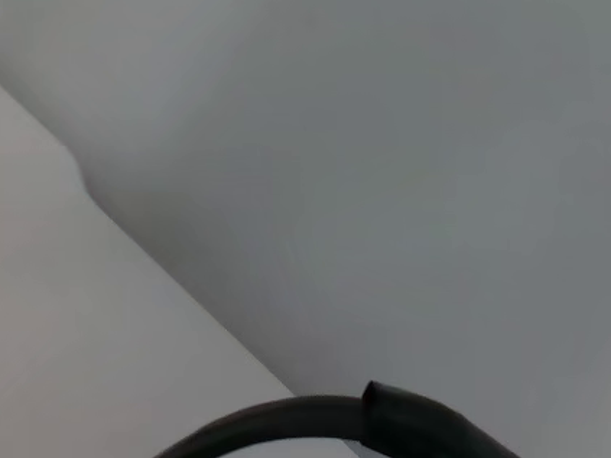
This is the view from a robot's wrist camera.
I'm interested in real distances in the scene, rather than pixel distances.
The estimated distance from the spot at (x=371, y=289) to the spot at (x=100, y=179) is 19 cm.
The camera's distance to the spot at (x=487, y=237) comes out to 43 cm.
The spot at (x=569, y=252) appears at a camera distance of 41 cm.
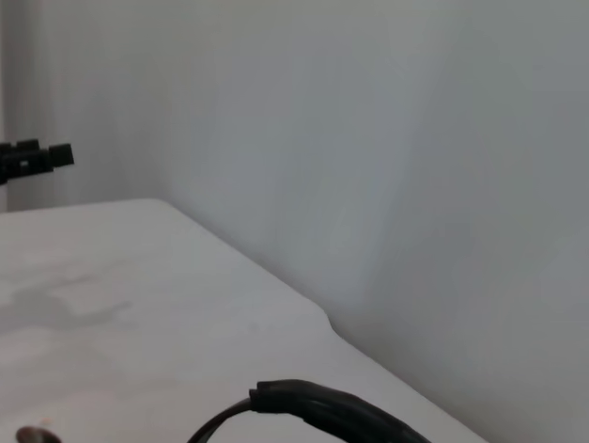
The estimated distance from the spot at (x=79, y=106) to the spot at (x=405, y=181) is 76 cm.
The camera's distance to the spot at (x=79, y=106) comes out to 108 cm.
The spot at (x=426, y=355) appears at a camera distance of 56 cm.
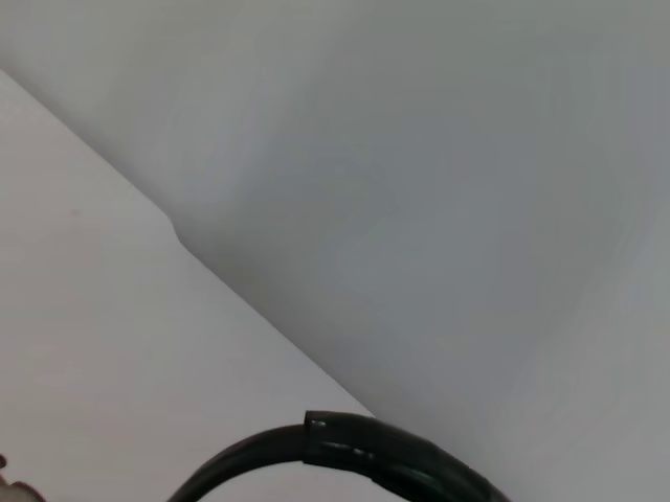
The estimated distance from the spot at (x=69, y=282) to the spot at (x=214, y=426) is 14 cm.
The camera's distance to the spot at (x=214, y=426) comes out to 36 cm.
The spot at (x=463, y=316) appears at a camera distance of 47 cm.
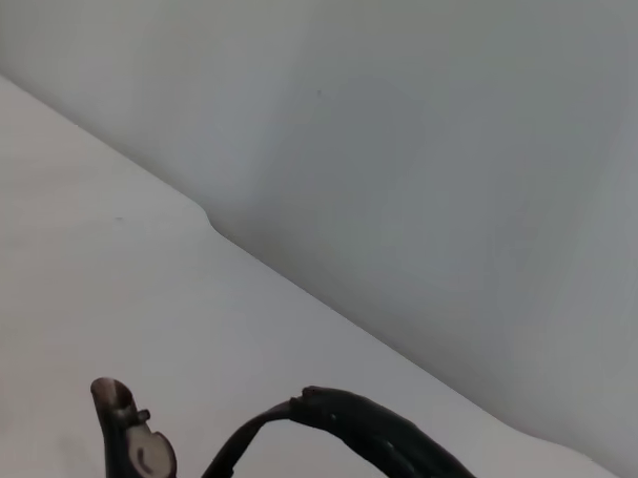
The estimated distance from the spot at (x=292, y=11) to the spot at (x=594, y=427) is 40 cm.
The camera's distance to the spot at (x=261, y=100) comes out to 58 cm.
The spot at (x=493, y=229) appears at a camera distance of 48 cm.
